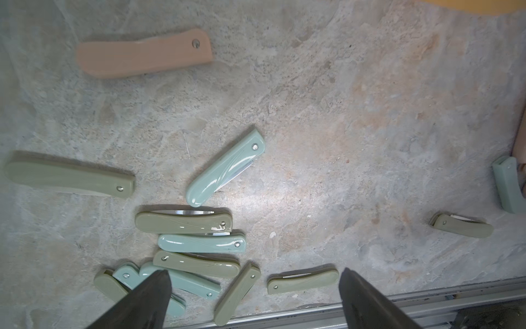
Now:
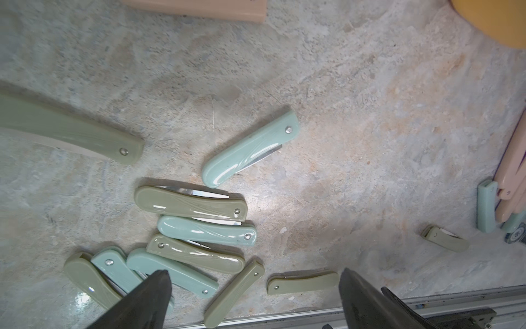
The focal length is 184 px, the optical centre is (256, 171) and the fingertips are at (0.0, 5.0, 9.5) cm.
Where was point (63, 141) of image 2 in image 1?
[75, 188]
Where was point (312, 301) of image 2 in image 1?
[317, 297]
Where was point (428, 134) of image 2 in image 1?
[411, 122]
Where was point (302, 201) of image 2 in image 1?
[285, 206]
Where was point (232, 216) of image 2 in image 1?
[219, 228]
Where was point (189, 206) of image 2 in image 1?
[180, 224]
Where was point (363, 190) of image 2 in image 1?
[348, 188]
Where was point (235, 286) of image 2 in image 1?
[235, 288]
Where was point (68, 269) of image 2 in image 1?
[97, 282]
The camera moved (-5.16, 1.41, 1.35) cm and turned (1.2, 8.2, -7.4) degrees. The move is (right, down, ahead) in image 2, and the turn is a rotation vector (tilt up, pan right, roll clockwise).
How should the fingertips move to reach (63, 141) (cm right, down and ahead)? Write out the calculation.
Match in image 1: (75, 188)
Lens distortion: small
Corrected for the turn = (75, 188) rotated by (-1.2, -8.2, 7.4) degrees = (13, 166)
Shift in x = 13 - 63 = -50 px
Pixels from centre = 13 - 256 = -243 px
Depth = (focal length * move right - pixels from centre * move ahead) / shift = (184 * (-5.16) - (-243) * 1.35) / (-50) = (-949.44 - (-328.05)) / (-50) = -621.39 / (-50) = 12.4 cm
Right of the camera = (x - centre x) * depth / focal length = (63 - 256) * 12.4 / 184 = -13.0 cm
Down from the camera = (y - centre y) * depth / focal length = (141 - 171) * 12.4 / 184 = -2.0 cm
From the fingertips = (right, down, depth) - fingertips = (-13.0, -2.0, 12.4) - (0.0, 5.0, 9.5) = (-13.0, -7.0, 2.9) cm
Between the fingers? no
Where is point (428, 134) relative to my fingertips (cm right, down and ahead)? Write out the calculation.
Match in image 1: (411, 122)
Lens distortion: small
Corrected for the turn = (411, 122) rotated by (-1.2, -8.2, 7.4) degrees = (374, 147)
Shift in x = 374 - 428 = -54 px
Pixels from centre = 374 - 256 = 118 px
Depth = (focal length * move right - pixels from centre * move ahead) / shift = (184 * (-5.16) - 118 * 1.35) / (-54) = (-949.44 - 159.3) / (-54) = -1108.74 / (-54) = 20.5 cm
Right of the camera: about 19.1 cm
Down from the camera: about -3.9 cm
From the fingertips = (right, down, depth) - fingertips = (19.1, -3.9, 20.5) - (0.0, 5.0, 9.5) = (19.1, -8.9, 11.0) cm
Between the fingers? no
